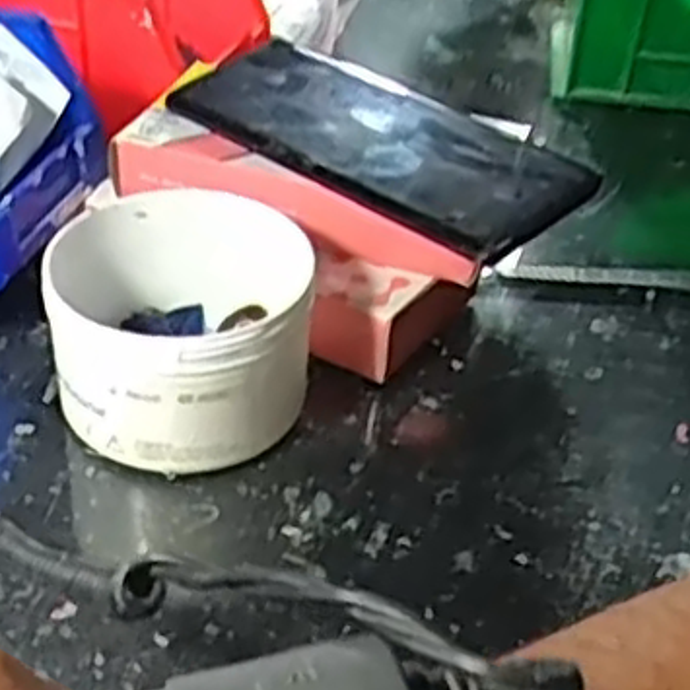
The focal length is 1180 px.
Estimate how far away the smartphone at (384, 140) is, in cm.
45.8
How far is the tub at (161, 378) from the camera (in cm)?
42.2
